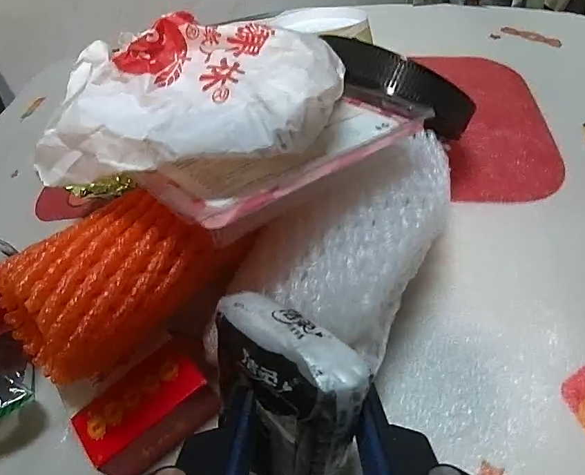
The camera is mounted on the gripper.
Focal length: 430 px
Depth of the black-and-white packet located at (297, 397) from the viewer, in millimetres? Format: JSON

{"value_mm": 101}

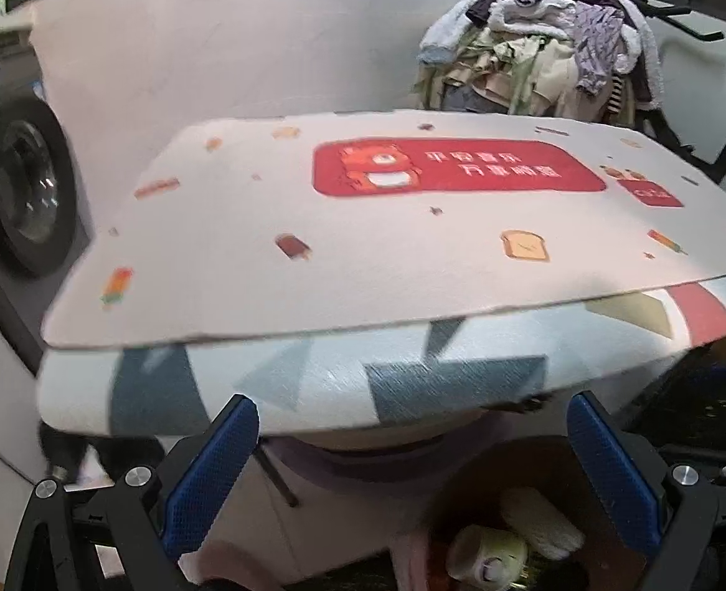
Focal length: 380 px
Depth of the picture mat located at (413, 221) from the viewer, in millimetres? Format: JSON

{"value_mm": 352}

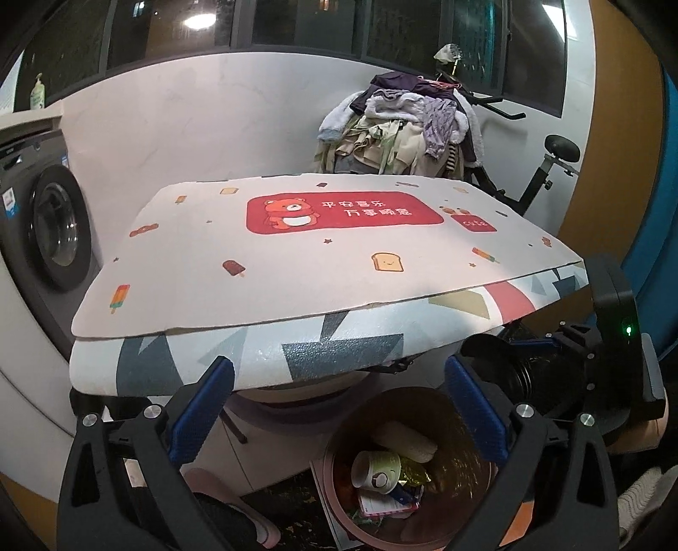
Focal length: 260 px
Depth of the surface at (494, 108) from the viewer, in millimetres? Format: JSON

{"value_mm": 1118}

